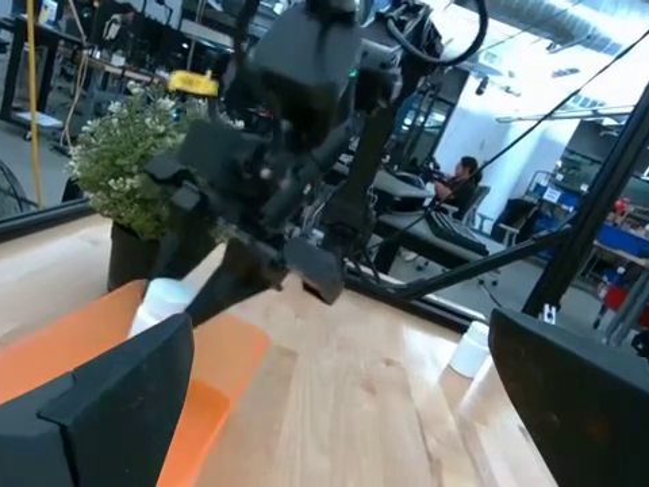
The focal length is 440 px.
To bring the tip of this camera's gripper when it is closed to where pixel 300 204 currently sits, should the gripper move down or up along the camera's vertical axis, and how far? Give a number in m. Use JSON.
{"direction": "up", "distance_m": 0.048}

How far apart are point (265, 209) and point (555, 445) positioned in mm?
236

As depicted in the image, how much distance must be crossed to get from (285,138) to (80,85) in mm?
4230

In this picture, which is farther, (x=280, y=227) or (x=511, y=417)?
(x=511, y=417)

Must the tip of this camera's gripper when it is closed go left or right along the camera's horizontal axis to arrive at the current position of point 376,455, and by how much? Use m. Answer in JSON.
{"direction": "right", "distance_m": 0.042}

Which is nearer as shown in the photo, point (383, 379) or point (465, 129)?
point (383, 379)

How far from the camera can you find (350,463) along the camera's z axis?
36.2 cm

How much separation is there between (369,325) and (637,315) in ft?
13.057

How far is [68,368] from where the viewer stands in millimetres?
294

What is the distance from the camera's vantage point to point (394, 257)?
1.402 metres

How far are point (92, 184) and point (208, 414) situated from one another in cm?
22.4

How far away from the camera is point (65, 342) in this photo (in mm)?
288

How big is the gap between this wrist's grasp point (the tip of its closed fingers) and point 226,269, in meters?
0.202

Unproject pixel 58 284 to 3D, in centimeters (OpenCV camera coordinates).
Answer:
(-27.3, 4.2, 43.0)

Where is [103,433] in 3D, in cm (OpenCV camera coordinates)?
(-3.4, 2.9, 6.5)

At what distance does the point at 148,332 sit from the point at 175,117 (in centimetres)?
35.0

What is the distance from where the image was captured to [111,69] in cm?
375.6

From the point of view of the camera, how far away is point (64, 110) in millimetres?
3724

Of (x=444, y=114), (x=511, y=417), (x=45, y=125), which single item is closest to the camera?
(x=511, y=417)

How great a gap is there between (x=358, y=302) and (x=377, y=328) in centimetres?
7.7

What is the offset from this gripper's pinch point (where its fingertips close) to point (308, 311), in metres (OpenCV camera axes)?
(-0.026, 0.075, 0.500)

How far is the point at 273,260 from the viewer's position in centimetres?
28.7

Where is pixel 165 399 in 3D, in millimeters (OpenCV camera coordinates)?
(-32, 32, 87)

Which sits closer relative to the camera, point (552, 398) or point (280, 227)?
point (552, 398)

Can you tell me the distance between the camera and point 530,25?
4243 millimetres

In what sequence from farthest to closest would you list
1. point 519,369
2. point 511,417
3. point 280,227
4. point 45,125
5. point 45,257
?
point 45,125 > point 511,417 > point 45,257 > point 280,227 > point 519,369

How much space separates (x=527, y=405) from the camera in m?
0.094
